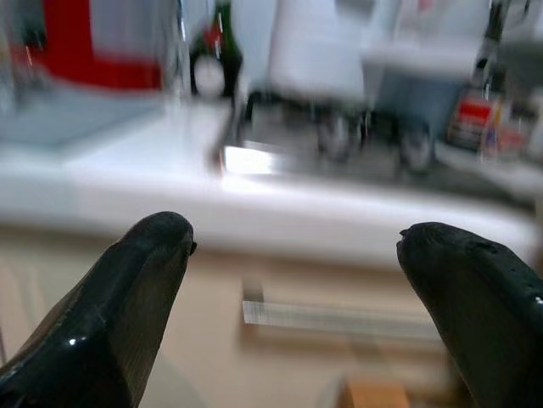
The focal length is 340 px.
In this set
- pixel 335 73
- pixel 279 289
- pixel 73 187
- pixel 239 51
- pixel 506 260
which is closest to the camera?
pixel 506 260

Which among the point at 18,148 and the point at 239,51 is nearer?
the point at 18,148

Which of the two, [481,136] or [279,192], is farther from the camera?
[481,136]

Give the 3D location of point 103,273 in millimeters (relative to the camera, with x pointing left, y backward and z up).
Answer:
(31, -65, -14)

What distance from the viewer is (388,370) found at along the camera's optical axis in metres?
0.307

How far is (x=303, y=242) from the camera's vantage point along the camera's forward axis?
9.48 inches

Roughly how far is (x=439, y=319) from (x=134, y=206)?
191mm

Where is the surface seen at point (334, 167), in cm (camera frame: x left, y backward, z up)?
(-5.3, -28.0, 2.6)

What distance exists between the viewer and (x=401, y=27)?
0.569m

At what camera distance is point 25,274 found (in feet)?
0.840

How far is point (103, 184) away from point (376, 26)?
0.453m

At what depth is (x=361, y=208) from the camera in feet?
0.786

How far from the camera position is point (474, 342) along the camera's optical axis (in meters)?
0.074

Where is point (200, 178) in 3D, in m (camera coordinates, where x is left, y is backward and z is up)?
(0.048, -0.239, 0.014)

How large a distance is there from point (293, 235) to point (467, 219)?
0.134 metres

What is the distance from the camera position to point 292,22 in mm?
501

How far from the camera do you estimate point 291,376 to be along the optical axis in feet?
1.000

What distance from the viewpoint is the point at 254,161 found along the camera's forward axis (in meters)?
0.272

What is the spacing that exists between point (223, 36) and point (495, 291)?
65.4cm

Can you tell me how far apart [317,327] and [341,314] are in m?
0.025

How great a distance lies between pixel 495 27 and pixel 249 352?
2.185 feet

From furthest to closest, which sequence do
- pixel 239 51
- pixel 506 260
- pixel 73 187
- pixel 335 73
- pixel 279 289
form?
pixel 239 51 > pixel 335 73 > pixel 279 289 > pixel 73 187 > pixel 506 260

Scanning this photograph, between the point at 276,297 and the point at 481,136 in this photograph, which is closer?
the point at 276,297
